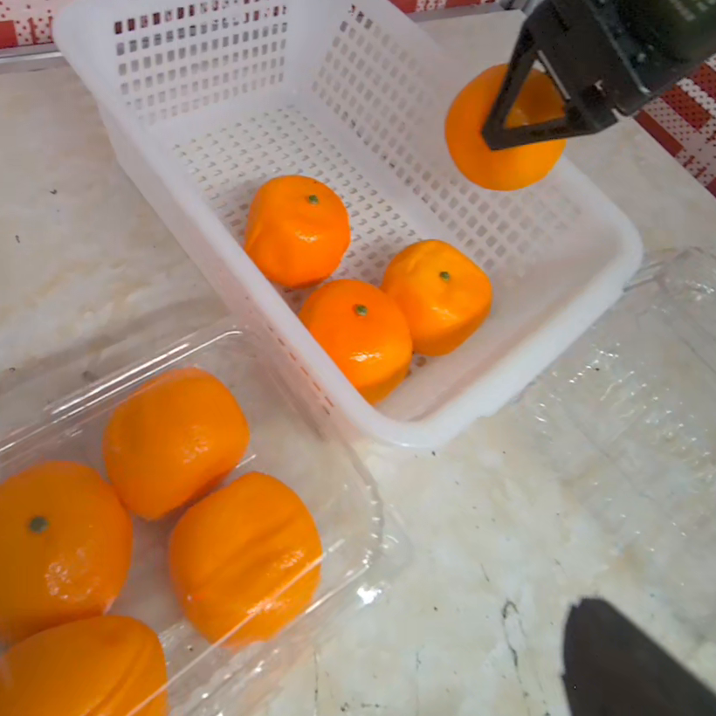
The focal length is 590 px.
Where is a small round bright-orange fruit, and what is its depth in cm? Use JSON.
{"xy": [49, 538], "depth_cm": 25.4}
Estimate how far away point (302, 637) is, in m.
0.309
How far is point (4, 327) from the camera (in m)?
0.365
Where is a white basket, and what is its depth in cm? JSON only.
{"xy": [258, 72], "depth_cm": 49.4}
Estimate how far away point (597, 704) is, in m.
0.086
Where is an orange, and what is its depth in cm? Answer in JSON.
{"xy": [246, 549], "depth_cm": 27.4}
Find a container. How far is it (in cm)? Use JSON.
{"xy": [43, 422], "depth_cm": 33.8}
